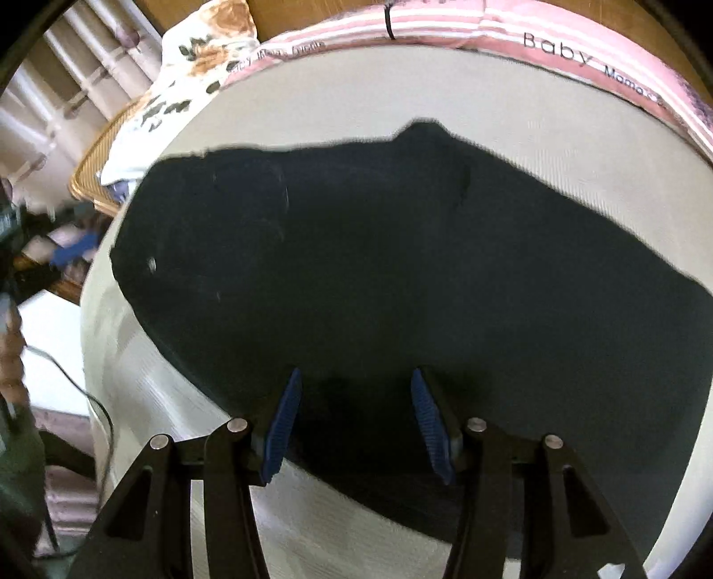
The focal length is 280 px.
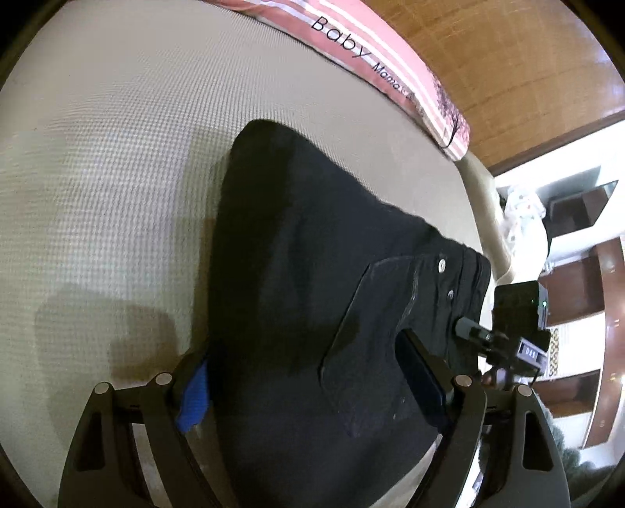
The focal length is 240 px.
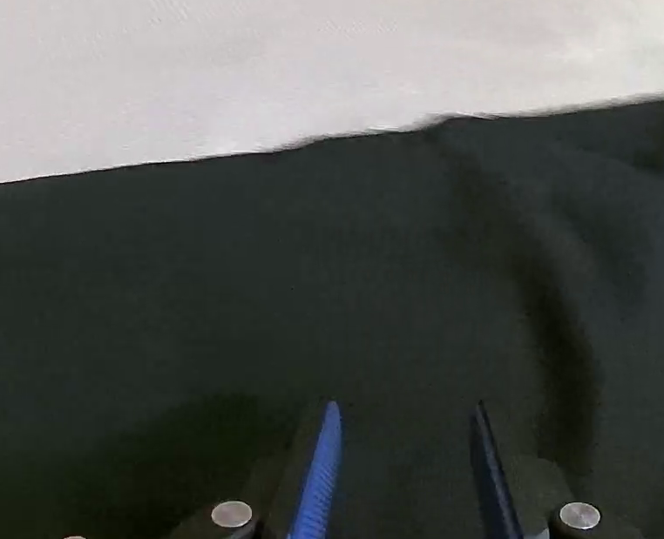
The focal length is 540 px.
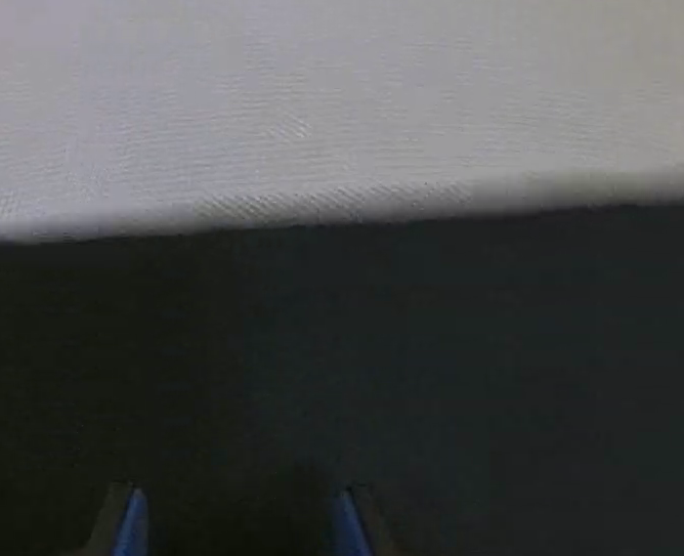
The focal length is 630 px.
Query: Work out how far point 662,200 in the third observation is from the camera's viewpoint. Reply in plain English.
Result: It's 24.6 cm away.
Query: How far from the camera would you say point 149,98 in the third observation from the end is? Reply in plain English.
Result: 10.1 cm from the camera.
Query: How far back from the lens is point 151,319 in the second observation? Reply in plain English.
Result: 9.0 cm from the camera.
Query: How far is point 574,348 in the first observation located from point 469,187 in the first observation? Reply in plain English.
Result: Roughly 11.7 cm in a straight line.
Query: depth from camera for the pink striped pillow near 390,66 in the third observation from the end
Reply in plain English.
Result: The depth is 26.0 cm.
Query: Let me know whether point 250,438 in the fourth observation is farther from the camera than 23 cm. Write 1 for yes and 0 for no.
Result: 0
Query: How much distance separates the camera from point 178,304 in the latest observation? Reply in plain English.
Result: The depth is 16.9 cm.
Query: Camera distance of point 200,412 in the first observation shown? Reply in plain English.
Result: Depth: 15.6 cm.
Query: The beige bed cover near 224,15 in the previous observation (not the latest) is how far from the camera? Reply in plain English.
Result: Roughly 23.2 cm from the viewpoint.
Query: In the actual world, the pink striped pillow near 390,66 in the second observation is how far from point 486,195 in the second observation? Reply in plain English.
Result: Roughly 56.8 cm.
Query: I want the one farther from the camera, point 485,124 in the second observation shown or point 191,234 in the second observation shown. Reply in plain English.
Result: Point 485,124 in the second observation shown, it's more distant.
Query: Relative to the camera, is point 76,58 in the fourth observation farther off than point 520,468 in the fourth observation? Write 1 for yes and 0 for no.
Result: 1
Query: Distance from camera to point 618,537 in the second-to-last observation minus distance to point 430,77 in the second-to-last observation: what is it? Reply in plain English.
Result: My estimate is -17.8 cm.
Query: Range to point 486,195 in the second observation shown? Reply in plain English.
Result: Point 486,195 in the second observation shown sits about 61.0 cm away.
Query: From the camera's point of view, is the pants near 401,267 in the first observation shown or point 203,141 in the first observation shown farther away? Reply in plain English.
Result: That's point 203,141 in the first observation shown.
